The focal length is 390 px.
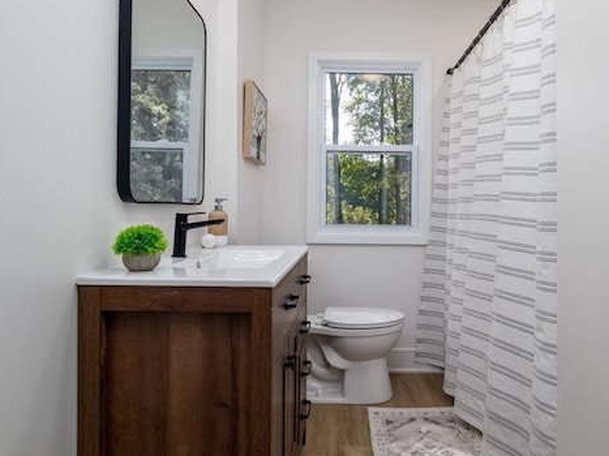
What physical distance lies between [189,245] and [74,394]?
2.76ft

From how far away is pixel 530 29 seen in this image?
142 centimetres

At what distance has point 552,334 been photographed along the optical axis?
1210 millimetres

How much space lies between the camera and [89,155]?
111 cm

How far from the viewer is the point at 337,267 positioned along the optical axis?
2709 millimetres

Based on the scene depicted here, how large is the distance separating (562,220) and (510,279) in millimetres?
504

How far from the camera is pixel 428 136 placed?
2.62 metres

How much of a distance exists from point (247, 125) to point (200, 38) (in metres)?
0.51

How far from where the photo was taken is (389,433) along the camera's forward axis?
1915 millimetres

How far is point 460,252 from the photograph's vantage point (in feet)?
6.80

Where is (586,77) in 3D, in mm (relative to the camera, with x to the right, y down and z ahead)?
(724, -387, 931)

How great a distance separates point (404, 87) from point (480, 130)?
104 centimetres

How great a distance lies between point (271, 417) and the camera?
102cm

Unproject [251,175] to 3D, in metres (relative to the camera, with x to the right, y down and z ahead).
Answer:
(-0.31, -0.32, 2.39)

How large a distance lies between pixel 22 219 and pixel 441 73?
2532 millimetres

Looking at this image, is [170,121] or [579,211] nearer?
[579,211]

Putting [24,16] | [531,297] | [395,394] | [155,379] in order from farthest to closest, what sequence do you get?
[395,394] → [531,297] → [155,379] → [24,16]

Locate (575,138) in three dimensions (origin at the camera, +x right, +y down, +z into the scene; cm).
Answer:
(73, -24, 99)

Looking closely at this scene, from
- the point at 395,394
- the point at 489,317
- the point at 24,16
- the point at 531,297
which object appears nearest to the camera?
the point at 24,16

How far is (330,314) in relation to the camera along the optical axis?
7.52ft

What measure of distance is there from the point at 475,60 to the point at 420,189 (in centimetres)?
90

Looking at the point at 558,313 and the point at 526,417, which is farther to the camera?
the point at 526,417

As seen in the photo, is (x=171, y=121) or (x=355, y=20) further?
(x=355, y=20)
